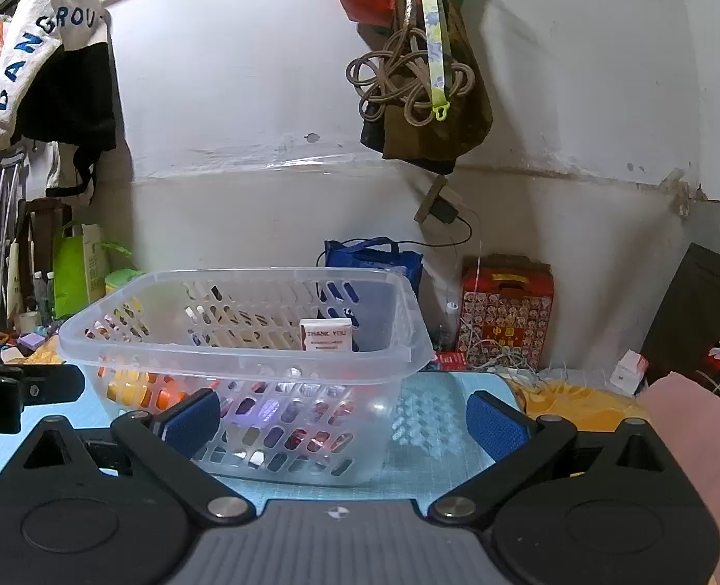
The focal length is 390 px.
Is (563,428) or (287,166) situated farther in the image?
(287,166)

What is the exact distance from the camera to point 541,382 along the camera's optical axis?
908 millimetres

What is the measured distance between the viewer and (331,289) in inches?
14.81

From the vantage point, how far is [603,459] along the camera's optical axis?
0.211ft

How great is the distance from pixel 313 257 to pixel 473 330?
1.557 ft

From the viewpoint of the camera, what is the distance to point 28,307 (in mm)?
1106

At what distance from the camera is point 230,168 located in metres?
1.00

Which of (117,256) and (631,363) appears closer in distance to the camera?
(631,363)

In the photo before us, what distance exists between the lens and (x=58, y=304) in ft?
3.01

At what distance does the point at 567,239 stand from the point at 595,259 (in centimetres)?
10.7

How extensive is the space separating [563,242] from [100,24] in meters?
1.59

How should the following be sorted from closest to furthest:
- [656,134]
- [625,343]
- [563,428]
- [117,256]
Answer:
[563,428] → [656,134] → [625,343] → [117,256]

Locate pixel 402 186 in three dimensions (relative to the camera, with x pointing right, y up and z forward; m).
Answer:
(0.110, 0.270, 0.959)

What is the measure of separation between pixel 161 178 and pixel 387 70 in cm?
74.5

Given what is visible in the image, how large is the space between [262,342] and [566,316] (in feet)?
3.02

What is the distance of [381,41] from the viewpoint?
2.727 ft

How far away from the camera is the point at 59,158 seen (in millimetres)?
903

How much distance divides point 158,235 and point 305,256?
48.6 cm

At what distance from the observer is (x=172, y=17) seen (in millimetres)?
859

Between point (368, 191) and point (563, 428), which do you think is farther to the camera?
point (368, 191)

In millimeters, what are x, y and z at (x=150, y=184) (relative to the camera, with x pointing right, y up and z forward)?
(-642, 338, 1037)

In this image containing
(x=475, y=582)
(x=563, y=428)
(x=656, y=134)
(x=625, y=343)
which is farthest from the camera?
(x=625, y=343)

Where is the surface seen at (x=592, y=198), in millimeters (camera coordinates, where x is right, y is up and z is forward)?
(625, 253, 884)
